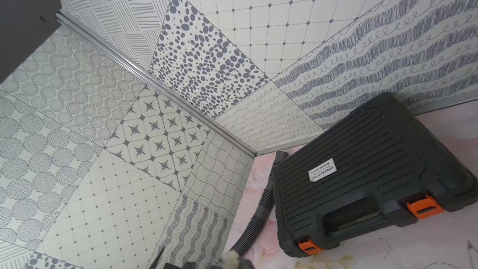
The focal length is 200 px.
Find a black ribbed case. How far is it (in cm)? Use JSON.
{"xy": [363, 176], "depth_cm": 42.1}
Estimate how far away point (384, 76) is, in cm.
46.1
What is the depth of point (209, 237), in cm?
88.0
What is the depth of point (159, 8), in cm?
55.7
